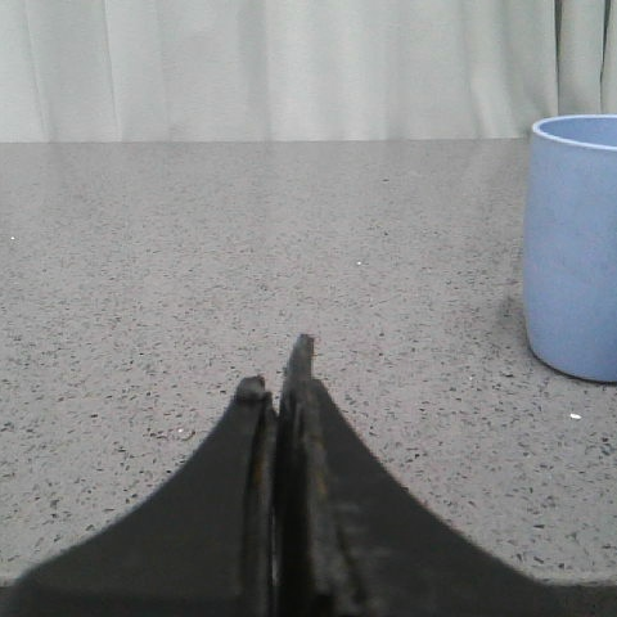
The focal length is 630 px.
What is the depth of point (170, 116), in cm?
75.6
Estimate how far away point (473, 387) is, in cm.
27.8
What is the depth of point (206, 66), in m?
0.729
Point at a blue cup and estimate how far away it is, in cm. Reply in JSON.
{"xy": [611, 221], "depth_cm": 24.2}
